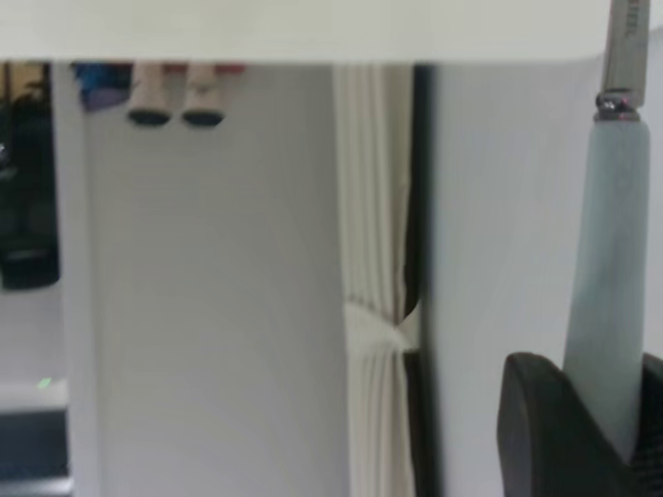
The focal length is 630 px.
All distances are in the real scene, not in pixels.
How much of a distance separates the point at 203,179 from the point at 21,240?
3.960 feet

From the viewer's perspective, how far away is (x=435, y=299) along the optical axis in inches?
35.39

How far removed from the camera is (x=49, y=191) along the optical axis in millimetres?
2016

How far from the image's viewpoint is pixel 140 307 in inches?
43.84

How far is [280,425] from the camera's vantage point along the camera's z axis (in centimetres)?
115.5

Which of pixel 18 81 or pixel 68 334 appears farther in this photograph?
pixel 18 81

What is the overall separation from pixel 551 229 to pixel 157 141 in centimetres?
75.8

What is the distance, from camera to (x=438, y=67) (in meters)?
0.861

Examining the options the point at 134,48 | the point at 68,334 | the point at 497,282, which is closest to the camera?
the point at 134,48

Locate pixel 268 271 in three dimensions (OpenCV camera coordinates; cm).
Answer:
(-12.7, 2.9, 115.0)

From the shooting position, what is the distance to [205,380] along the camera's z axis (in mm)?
1132

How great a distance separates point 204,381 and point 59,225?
0.369m

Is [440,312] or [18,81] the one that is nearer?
[440,312]

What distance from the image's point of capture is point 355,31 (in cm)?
44.8

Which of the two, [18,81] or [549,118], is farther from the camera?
[18,81]

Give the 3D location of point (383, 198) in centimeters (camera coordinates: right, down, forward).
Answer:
(6.4, -8.2, 89.9)

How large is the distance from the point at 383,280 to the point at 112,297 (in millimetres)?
495

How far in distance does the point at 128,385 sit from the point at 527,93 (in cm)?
82.8

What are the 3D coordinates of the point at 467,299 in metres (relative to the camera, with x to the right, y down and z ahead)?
(0.160, 0.054, 0.787)

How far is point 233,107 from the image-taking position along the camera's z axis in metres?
1.136

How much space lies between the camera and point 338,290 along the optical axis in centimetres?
116.6

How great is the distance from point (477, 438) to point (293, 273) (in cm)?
49.3

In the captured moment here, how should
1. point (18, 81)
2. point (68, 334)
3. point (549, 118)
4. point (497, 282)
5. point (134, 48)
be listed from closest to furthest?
point (134, 48)
point (549, 118)
point (497, 282)
point (68, 334)
point (18, 81)
